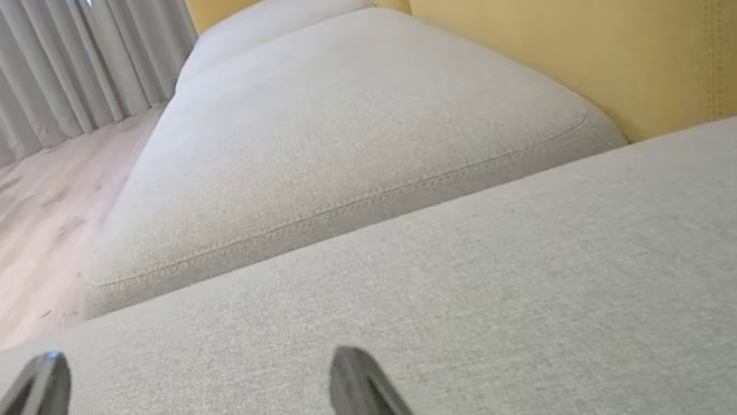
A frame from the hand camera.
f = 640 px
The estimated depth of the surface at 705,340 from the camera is 276 millimeters.
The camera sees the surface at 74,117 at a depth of 3619 millimeters.
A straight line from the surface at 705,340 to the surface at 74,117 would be 3856 millimeters long.
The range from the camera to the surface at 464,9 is 1145 millimeters.
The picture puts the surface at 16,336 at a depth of 1358 millimeters.
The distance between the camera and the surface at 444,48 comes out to 959 millimeters.
